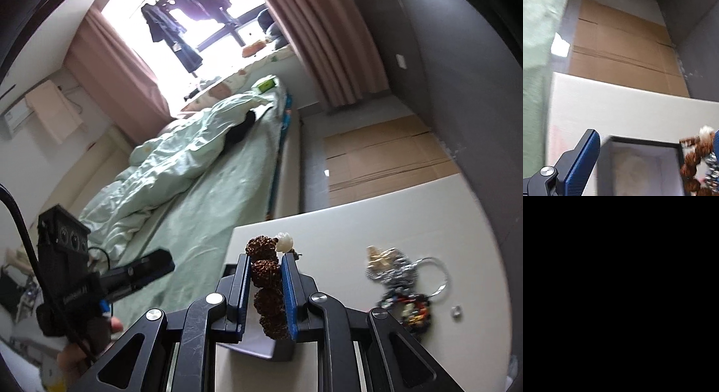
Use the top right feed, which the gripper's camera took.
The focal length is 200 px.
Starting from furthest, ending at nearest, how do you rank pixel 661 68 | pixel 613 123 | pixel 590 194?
pixel 661 68 > pixel 613 123 > pixel 590 194

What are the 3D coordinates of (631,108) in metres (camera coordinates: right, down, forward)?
(0.017, 0.016, 0.310)

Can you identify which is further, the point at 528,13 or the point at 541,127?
the point at 528,13

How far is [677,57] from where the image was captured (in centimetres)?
121.9

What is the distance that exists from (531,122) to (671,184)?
0.644ft

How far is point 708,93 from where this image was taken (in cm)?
93.8

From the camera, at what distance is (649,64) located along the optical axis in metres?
1.067

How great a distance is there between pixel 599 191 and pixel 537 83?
0.167m

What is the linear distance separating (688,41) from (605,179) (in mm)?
1119

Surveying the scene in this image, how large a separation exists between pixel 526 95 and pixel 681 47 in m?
1.127

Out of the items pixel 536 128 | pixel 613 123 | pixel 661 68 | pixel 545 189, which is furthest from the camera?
pixel 661 68

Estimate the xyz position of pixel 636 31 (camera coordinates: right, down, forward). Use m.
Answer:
(0.091, -0.420, 1.188)

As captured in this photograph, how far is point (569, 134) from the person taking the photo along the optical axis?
9.57 inches

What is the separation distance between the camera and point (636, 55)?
1061 mm

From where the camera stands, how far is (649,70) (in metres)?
1.048

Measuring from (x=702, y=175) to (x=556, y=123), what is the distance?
0.245m

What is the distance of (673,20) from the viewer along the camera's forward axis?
1.310 meters

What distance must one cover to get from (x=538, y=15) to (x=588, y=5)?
0.899 metres

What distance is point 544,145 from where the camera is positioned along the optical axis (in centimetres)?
22.8

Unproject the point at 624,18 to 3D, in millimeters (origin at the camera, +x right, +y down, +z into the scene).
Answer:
(10, -527, 1221)

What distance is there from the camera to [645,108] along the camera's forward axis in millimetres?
322

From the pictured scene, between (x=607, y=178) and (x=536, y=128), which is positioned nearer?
(x=607, y=178)

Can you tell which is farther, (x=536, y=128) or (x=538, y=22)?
(x=538, y=22)
